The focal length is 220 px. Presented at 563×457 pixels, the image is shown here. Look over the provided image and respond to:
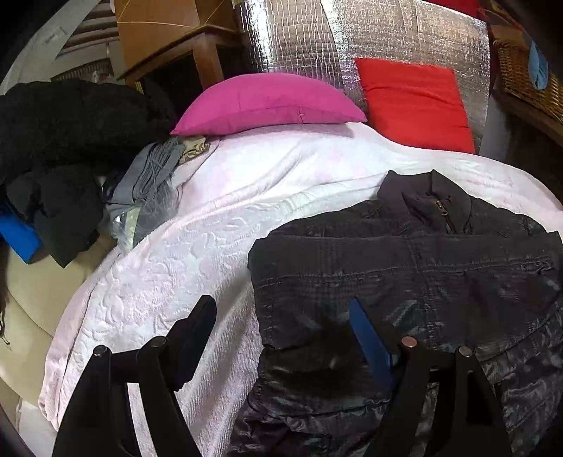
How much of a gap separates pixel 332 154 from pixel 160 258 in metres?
0.373

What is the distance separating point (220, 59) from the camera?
55.2cm

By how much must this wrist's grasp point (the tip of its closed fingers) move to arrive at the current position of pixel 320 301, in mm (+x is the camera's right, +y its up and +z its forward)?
(32, -11, 30)

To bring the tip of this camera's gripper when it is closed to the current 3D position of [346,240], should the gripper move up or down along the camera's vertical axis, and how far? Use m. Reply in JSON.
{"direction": "up", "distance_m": 0.036}

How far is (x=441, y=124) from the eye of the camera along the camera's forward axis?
1.543ft

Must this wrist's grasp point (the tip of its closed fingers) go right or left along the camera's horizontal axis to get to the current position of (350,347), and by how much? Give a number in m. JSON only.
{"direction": "right", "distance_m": 0.049}

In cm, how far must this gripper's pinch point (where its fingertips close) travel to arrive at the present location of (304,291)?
4.4

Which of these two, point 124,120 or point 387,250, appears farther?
point 124,120

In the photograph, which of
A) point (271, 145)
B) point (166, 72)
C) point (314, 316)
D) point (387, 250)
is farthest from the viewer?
point (166, 72)

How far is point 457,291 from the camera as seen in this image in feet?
0.459

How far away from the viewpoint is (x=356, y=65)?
1.868 ft

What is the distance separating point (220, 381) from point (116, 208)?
380mm

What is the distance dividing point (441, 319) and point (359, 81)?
0.840 meters

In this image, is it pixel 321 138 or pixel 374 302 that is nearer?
pixel 374 302

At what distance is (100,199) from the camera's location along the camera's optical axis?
31.3cm

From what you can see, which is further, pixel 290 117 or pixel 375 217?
pixel 290 117

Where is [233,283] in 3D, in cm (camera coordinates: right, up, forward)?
(-5.4, -5.0, 25.1)

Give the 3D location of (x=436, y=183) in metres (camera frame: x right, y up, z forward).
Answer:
(0.277, 0.102, 0.299)

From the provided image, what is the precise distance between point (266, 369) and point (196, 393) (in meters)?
0.094

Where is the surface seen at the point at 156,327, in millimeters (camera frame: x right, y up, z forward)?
(-157, -110, 230)

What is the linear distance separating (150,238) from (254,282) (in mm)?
301

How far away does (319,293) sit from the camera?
165 mm

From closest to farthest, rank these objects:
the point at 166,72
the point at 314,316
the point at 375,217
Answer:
1. the point at 314,316
2. the point at 375,217
3. the point at 166,72

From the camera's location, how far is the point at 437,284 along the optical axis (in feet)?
0.492

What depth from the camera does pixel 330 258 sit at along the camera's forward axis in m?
0.188

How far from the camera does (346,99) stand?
1.141 feet

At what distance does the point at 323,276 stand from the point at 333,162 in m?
0.293
